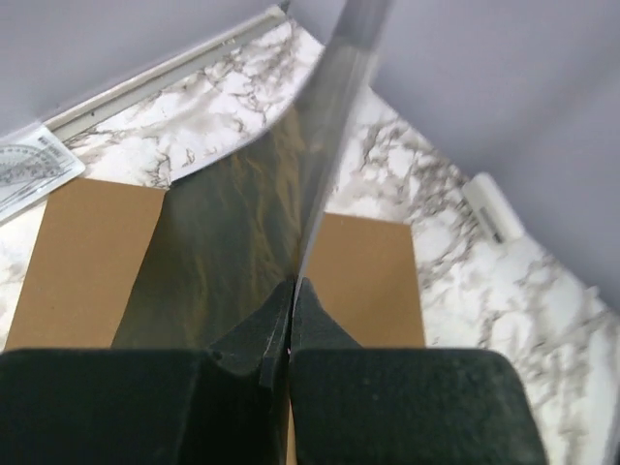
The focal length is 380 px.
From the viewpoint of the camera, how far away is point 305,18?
1.978ft

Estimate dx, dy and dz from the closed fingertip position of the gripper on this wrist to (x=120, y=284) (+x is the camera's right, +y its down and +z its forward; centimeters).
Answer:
(-17.5, 2.6, 20.8)

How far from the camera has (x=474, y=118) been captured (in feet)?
1.770

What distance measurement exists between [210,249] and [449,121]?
400 millimetres

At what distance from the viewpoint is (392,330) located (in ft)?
1.419

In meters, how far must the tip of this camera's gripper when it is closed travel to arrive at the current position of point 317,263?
0.285

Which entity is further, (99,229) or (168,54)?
(168,54)

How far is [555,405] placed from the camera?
1.539 ft

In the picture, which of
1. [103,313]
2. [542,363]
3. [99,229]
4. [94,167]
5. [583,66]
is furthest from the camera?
[542,363]

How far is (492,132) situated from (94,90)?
51.4 cm

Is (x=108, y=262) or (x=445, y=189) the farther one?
(x=445, y=189)

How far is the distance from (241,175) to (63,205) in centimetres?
18.3

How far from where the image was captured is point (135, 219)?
1.262ft

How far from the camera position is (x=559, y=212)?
54.5 cm

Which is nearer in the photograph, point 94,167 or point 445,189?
point 94,167

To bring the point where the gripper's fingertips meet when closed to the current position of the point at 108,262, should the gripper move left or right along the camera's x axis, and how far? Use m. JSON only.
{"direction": "left", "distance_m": 0.189}

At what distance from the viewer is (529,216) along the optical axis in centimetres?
57.5

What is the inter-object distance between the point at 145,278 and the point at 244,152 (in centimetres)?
18.8

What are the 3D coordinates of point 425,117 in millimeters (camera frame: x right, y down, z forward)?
(173, -184, 581)

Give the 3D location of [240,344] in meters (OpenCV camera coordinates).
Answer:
(-0.016, 0.023, 0.083)

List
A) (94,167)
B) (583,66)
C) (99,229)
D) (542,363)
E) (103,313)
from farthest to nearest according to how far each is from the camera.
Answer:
1. (542,363)
2. (583,66)
3. (94,167)
4. (99,229)
5. (103,313)

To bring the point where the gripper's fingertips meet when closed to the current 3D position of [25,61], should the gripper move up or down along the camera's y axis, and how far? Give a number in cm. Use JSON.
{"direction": "up", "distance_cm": 17.6}

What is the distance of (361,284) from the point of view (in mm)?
442

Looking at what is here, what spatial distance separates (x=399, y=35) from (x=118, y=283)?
0.486m

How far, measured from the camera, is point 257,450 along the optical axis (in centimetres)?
6.4

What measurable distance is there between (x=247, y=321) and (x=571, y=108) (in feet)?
1.718

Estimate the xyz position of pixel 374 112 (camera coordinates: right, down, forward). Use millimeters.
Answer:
(91, -185, 565)
